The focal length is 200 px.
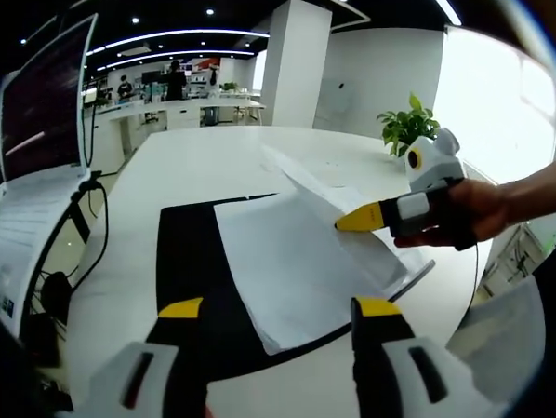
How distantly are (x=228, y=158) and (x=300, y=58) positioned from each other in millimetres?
2635

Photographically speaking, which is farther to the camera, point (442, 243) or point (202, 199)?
point (202, 199)

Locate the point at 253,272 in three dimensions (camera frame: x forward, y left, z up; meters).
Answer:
(0.261, 0.034, -0.088)

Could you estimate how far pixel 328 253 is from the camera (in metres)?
0.30

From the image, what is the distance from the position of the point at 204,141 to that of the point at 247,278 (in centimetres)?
64.6

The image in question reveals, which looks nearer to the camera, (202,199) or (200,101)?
(202,199)

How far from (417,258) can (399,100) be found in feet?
8.95

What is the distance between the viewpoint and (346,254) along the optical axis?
0.990 feet

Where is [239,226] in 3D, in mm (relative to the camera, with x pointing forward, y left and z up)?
(335, 67, -31)

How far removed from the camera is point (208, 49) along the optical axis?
473.5 cm

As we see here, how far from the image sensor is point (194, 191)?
41.5 cm

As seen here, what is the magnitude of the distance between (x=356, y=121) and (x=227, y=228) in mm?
3145

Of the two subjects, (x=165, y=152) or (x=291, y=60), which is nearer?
(x=165, y=152)

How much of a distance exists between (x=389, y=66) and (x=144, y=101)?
5739 mm

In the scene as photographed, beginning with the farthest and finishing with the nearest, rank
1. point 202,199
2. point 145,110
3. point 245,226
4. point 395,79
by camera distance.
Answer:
point 395,79 > point 145,110 > point 202,199 > point 245,226

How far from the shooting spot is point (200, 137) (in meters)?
0.77

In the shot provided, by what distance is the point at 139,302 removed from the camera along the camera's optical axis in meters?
0.19

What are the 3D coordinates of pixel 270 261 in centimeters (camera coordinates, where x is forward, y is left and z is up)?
(28.1, 1.2, -7.6)

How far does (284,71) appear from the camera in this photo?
2.27 metres

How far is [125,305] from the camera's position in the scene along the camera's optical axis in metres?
0.17

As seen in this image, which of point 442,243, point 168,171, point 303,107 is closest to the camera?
point 442,243

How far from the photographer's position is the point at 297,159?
0.65 metres

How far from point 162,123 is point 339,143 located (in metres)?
4.92
